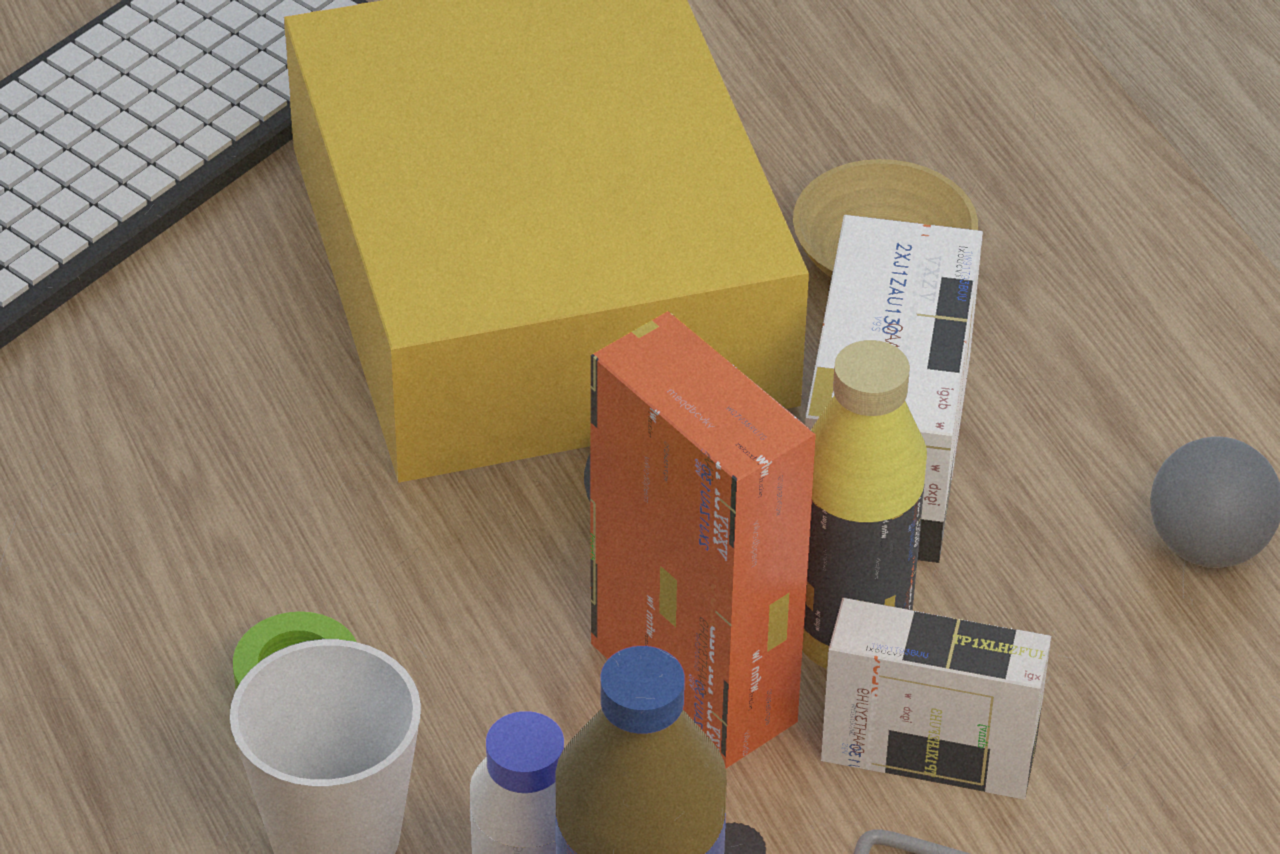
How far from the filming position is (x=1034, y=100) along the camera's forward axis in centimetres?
181.6

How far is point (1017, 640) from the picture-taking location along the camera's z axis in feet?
4.83

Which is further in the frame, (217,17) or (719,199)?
(217,17)

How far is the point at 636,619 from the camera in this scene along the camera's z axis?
1.52 metres

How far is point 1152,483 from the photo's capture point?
5.361ft

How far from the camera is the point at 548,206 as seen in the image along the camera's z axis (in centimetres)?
163.3

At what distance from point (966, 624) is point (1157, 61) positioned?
1.52m

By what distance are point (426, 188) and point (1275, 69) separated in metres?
1.43

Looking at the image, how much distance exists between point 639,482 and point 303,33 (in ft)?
1.20

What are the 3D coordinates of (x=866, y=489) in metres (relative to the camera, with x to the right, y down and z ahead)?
(0.091, 0.025, 1.475)

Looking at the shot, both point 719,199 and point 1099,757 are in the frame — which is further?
point 719,199

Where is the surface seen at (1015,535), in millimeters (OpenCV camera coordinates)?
(165, 48, 1611)

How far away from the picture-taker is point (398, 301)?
62.58 inches

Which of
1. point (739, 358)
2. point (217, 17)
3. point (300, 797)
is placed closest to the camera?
point (300, 797)

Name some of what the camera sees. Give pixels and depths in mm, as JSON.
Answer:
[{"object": "ball", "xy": [1216, 502], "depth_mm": 1559}, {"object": "cup", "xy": [328, 737], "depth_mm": 1489}]

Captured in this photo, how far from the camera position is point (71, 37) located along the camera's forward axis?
1821 mm

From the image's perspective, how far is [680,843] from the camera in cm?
133.2

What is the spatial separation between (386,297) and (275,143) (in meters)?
0.21
